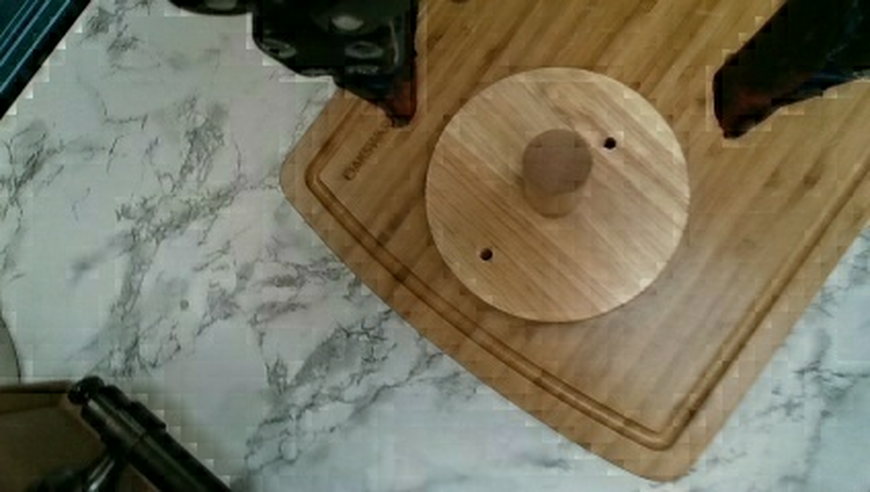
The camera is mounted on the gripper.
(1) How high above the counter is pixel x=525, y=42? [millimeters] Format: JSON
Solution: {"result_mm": 20}
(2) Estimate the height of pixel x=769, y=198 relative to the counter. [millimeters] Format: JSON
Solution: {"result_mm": 15}
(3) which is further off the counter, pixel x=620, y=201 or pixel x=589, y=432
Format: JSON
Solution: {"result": "pixel x=620, y=201"}
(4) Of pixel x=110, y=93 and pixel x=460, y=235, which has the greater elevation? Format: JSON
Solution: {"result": "pixel x=460, y=235"}
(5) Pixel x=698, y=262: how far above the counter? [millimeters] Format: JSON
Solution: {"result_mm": 16}
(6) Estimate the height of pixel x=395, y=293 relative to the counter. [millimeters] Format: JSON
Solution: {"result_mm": 20}
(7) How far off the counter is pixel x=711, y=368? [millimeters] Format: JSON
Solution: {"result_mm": 16}
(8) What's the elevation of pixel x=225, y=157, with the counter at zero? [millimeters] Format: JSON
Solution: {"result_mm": 0}
